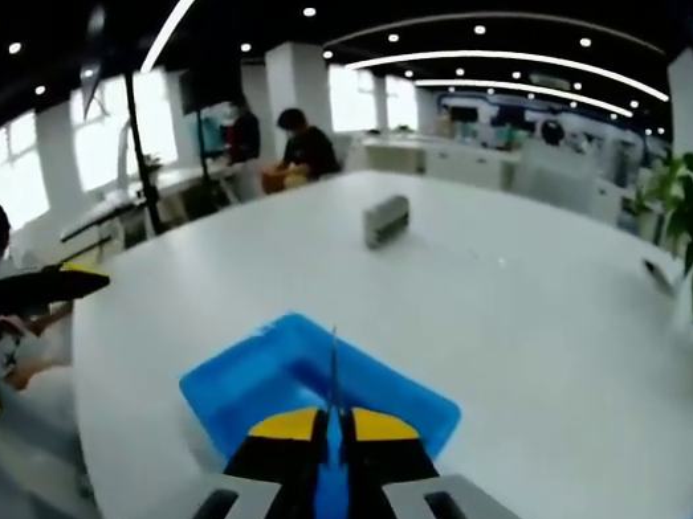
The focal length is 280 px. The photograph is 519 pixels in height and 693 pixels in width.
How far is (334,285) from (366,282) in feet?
0.14

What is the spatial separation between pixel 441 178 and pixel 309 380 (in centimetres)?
253.4

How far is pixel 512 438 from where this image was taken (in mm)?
164

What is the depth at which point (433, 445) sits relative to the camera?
13.1 cm

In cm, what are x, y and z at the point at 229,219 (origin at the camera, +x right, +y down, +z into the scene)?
(-30.9, -11.0, 70.2)

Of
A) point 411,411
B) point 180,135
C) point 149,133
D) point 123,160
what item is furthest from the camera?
point 180,135

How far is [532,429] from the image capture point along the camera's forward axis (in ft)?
0.55

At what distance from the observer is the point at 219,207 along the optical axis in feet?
7.07

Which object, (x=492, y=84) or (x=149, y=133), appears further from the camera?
(x=492, y=84)

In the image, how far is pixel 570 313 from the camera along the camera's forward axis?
0.29 metres

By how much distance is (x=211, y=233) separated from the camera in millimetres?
615

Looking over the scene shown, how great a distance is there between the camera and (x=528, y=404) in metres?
0.19

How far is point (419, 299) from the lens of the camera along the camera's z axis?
0.35 meters

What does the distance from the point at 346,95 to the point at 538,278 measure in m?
5.13

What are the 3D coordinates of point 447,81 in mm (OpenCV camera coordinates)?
(2201, -3834, 4895)

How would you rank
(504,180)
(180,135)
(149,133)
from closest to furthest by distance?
(504,180), (149,133), (180,135)

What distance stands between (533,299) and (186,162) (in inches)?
169.33

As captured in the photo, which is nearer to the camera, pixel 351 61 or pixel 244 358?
pixel 244 358

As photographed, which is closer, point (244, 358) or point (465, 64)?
point (244, 358)

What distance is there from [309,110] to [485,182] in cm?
256.4

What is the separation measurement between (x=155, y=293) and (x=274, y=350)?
0.29 meters

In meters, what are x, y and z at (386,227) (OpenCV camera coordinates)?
(0.068, -0.056, 0.478)

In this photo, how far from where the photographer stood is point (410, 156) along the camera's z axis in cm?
296.5
